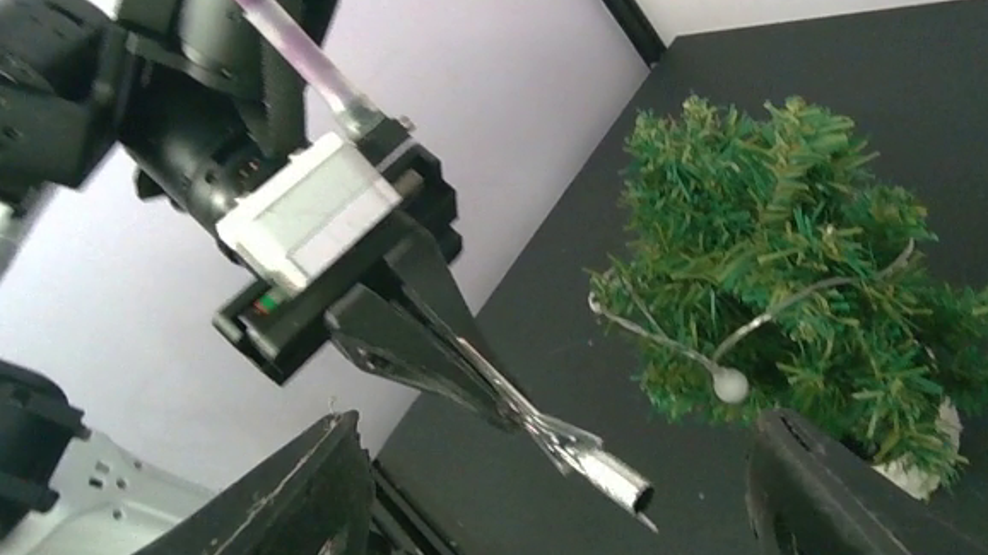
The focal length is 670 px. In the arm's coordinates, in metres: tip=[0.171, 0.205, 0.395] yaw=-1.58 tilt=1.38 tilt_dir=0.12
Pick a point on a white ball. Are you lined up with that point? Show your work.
White ball: pixel (730, 385)
Going straight down, the gripper lands: below the picture
Error right in the picture ≈ -0.030 m
Error up in the picture ≈ 0.134 m
Picture right, in the arm's axes = (cos(yaw), sin(yaw)) = (cos(-1.58), sin(-1.58)) = (-0.009, -1.000)
Picture up, in the arm's axes = (-sin(yaw), cos(yaw)) = (1.000, -0.009)
Move = error right · picture right + error up · picture up = -0.030 · (-0.009, -1.000) + 0.134 · (1.000, -0.009) = (0.134, 0.029) m
New position = tip + move = (0.171, 0.205) + (0.134, 0.029) = (0.305, 0.234) m
Distance to move = √(0.134² + 0.029²) = 0.137 m
Lined up (within 0.02 m)? 0.137 ≥ 0.02, so no
